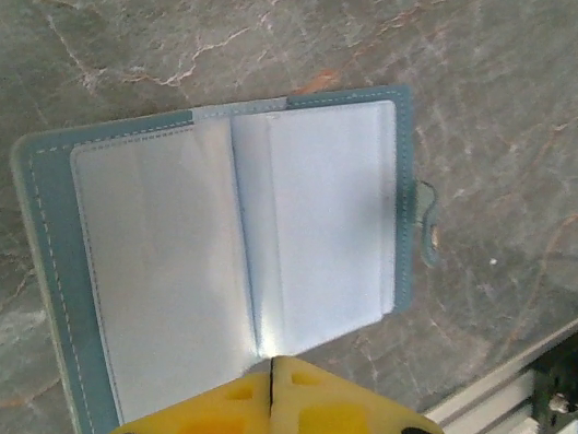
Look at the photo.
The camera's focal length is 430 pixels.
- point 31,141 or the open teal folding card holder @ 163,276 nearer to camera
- Pretty sure it's point 31,141.
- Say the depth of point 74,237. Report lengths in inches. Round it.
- Point 74,237 sits about 5 inches away.
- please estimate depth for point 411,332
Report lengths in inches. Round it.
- Point 411,332 sits about 9 inches away.
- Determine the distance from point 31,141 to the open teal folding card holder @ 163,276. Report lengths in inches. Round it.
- Just about 2 inches.
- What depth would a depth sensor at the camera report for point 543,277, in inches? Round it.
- Maybe 11 inches.
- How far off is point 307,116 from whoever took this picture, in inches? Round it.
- Approximately 6 inches.
